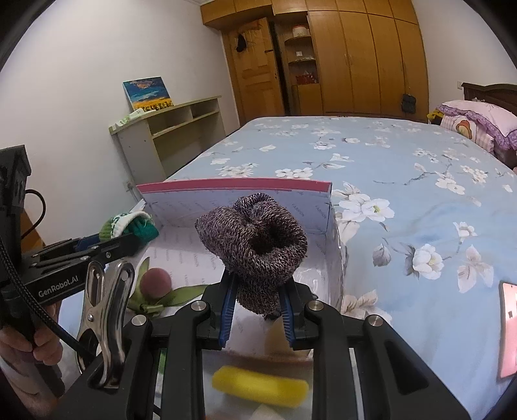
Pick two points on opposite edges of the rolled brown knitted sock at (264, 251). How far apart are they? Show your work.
Actual span ~ 4.8 cm
Endpoints: (226, 274), (302, 229)
Span in pixels = sqrt((302 - 226)**2 + (274 - 229)**2) = 88 px
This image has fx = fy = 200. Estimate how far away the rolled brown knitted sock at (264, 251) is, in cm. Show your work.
Distance from the camera = focal length * actual span / span in pixels = 200 * 4.8 / 88 = 10.9 cm
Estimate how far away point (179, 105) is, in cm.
127.8
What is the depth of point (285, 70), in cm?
242.3
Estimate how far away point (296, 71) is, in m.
2.381
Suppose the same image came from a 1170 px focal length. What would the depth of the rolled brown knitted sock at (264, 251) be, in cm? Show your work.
Distance from the camera = focal length * actual span / span in pixels = 1170 * 4.8 / 88 = 63.8 cm
